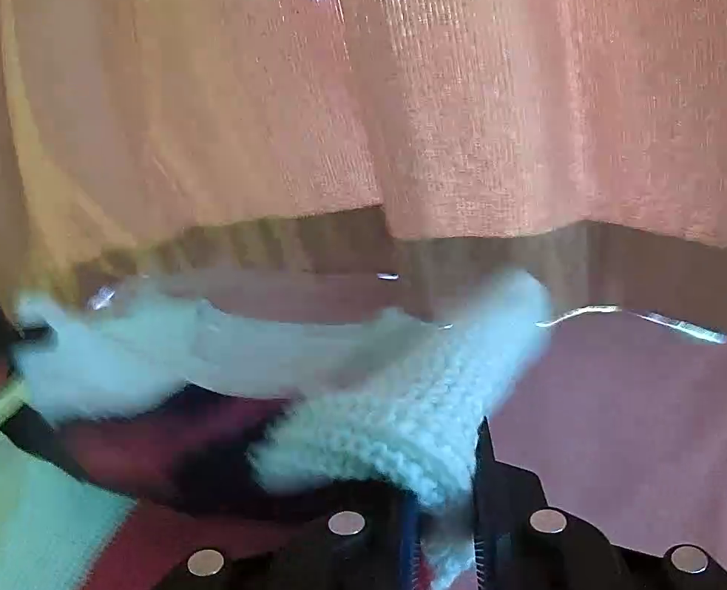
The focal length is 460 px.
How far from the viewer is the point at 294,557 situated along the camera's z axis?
0.220 feet

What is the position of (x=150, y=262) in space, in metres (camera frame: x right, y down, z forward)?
(-0.231, -0.037, 0.454)

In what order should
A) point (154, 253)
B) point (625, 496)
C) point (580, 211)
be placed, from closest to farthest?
1. point (625, 496)
2. point (580, 211)
3. point (154, 253)

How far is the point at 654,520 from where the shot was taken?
182mm

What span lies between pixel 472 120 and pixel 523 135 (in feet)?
0.10

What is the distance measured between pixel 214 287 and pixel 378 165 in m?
0.26

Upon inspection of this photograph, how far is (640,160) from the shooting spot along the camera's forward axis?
0.22 meters

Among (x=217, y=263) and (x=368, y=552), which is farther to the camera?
(x=217, y=263)

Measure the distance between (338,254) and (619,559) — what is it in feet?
1.15

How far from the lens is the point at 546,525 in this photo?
68mm

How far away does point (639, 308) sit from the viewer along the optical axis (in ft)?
0.89

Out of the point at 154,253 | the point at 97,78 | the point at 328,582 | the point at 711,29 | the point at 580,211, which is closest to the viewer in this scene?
the point at 328,582

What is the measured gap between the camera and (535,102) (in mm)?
224

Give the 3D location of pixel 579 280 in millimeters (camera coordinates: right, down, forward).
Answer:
(143, -11, 280)

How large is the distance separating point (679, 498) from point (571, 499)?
0.06m

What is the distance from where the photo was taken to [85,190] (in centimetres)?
40.9

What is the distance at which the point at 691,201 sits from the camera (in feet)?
0.69

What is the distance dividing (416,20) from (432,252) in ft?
0.47

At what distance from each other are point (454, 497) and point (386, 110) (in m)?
0.21

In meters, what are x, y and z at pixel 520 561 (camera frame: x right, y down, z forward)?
(0.025, 0.046, 0.065)

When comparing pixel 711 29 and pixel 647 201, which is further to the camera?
pixel 647 201

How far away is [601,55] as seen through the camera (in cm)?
20.3

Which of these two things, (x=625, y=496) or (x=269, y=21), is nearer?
(x=625, y=496)
